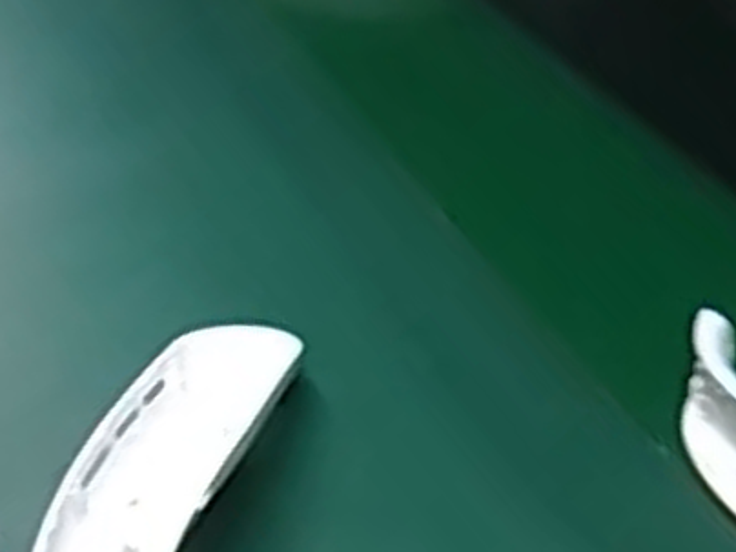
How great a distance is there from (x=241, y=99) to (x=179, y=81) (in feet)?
0.200

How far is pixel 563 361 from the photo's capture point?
3.756 ft

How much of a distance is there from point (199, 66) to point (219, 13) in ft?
0.365

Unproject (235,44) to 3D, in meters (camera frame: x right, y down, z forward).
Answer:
(-0.097, -0.170, 1.007)

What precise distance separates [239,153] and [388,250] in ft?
0.513

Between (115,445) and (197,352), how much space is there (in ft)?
0.250

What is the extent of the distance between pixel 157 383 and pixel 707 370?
20.9cm

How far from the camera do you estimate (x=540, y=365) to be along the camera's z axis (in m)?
1.102

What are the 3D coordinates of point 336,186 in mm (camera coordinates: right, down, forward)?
(-23, -65, 995)

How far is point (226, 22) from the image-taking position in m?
1.029

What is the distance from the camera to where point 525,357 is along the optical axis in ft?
3.563

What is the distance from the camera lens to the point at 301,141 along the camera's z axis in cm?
98.7

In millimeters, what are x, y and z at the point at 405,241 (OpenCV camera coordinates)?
(28, -26, 1041)

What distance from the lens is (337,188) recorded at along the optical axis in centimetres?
99.6

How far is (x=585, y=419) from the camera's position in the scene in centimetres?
109.3

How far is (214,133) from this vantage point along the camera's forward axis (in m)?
0.895

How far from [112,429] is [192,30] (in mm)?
536

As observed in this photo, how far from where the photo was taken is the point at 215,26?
3.305 ft
